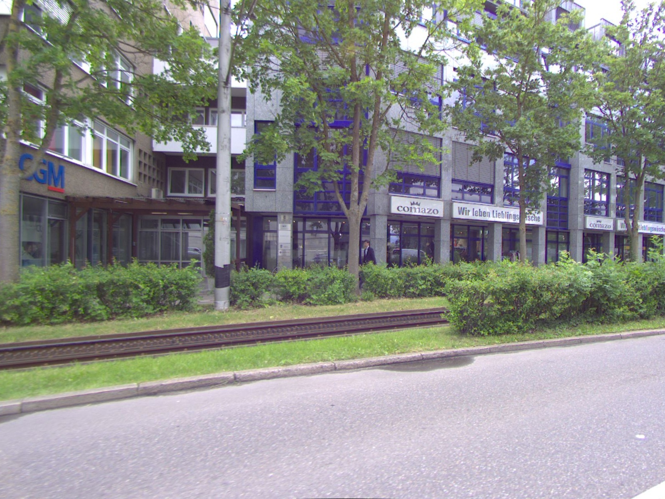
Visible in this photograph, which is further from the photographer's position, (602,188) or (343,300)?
(602,188)

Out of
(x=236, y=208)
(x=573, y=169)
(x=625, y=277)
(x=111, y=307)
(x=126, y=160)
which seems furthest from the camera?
(x=573, y=169)

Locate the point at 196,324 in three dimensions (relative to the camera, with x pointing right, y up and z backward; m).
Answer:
(-2.71, -1.43, -8.29)

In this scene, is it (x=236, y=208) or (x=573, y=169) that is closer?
(x=236, y=208)

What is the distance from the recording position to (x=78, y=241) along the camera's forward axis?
1571 cm

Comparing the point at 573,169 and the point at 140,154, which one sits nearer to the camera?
the point at 140,154

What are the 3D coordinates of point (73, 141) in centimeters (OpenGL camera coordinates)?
(-958, 385, -1563)

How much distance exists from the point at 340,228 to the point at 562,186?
605 inches

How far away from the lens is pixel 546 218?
2436 cm

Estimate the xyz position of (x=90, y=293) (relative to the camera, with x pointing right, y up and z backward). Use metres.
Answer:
(-4.90, -0.87, -8.52)

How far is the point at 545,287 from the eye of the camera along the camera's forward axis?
7.88 meters

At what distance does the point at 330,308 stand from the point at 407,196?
367 inches

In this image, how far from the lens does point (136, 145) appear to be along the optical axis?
65.8 feet

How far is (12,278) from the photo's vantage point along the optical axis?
27.6 ft

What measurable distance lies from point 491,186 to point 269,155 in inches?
533

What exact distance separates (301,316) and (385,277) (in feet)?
12.1

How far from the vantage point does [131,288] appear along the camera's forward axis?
8755 mm

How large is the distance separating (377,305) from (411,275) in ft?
7.12

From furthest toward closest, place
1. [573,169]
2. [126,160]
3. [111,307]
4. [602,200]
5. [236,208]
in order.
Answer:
[602,200]
[573,169]
[126,160]
[236,208]
[111,307]

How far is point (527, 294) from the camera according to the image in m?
7.43

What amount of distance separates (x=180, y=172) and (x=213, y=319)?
20.3 metres

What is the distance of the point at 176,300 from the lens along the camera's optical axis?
973 cm

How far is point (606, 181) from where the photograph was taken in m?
26.5
